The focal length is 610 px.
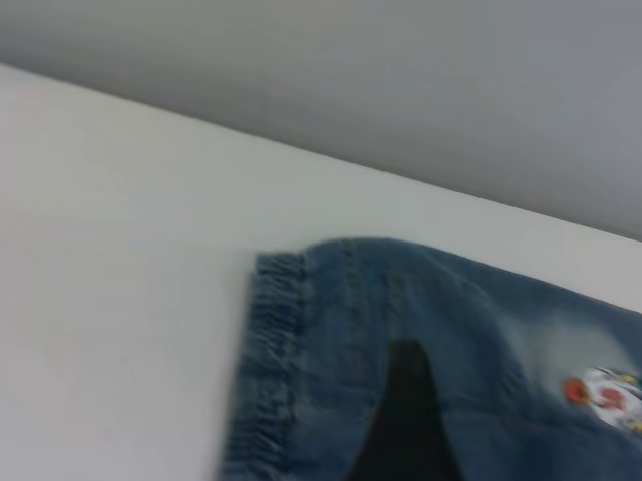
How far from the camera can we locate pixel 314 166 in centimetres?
66.6

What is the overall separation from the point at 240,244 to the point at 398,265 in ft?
0.499

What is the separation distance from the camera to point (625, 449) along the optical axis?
53.4 centimetres

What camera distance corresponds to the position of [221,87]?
27.15 inches

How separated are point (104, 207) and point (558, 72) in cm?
48.0

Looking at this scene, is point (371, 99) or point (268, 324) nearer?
point (268, 324)

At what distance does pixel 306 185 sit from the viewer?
644 millimetres

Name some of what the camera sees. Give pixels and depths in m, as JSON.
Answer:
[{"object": "waistband", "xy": [269, 371], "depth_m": 0.474}]

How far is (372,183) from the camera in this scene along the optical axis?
2.239 ft

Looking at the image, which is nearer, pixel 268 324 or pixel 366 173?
pixel 268 324

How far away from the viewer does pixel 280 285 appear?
0.519 metres

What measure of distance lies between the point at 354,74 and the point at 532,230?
0.904 ft

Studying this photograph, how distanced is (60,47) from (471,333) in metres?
0.517

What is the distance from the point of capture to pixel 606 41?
63.0 centimetres

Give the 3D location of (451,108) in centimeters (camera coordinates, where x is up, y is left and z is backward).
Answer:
(15.9, -14.1, -70.1)

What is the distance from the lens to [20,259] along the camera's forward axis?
0.483m

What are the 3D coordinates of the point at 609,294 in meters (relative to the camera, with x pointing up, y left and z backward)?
(-0.052, -0.319, -0.702)
